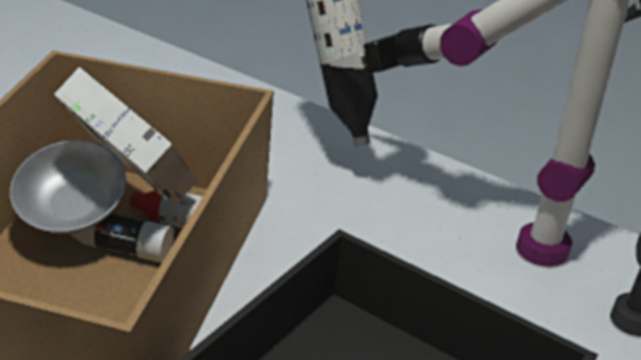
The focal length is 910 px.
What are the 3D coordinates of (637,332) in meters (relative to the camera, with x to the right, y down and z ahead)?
(0.470, 0.230, 1.415)

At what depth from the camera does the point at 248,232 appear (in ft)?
5.035

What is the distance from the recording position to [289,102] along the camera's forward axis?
1.922 m

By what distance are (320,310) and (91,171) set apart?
44.6 cm

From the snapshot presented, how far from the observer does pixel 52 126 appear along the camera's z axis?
1.594 meters

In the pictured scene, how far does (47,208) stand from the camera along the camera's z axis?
144.5 cm

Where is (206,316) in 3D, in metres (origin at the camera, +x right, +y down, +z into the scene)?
(-0.172, 0.207, 1.362)

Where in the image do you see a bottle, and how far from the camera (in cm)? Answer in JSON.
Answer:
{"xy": [129, 237], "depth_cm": 142.5}

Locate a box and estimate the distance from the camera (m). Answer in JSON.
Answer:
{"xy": [127, 136], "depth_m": 1.334}

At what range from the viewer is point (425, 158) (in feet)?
5.857

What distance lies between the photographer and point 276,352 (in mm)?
1313

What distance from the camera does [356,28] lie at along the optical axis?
5.205 feet

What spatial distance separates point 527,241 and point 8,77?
1.120 meters

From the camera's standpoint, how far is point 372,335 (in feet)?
4.471

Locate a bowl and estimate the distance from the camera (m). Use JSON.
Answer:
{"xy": [68, 187], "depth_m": 1.476}
